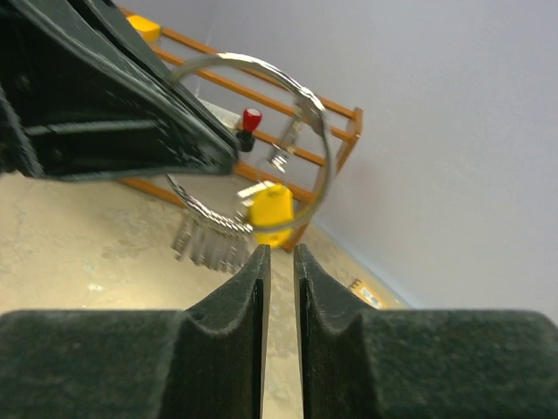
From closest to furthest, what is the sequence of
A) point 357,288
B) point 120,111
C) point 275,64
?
1. point 120,111
2. point 357,288
3. point 275,64

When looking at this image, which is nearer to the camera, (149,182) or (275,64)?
(149,182)

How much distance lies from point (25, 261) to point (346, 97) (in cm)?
63.1

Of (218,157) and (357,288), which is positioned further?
(357,288)

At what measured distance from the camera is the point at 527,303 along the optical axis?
61.7 centimetres

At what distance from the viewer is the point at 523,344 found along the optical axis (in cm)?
3.2

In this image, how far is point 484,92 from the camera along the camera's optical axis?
0.548 meters

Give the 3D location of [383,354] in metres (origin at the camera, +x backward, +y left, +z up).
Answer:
(-0.032, -0.009, -0.013)

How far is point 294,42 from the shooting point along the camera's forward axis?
718mm

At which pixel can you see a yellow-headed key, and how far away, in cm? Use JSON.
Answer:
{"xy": [269, 214], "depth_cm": 16.8}

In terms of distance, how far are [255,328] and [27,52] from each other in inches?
4.93

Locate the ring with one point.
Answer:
[322,148]

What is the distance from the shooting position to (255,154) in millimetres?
666

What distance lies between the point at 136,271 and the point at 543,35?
0.716m

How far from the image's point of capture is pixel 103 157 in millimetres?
149

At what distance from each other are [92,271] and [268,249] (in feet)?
1.685

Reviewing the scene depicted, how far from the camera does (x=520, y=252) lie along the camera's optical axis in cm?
59.5

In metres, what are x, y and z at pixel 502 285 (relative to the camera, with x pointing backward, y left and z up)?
(-0.634, -0.407, -0.134)

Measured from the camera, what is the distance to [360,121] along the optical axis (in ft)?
1.805
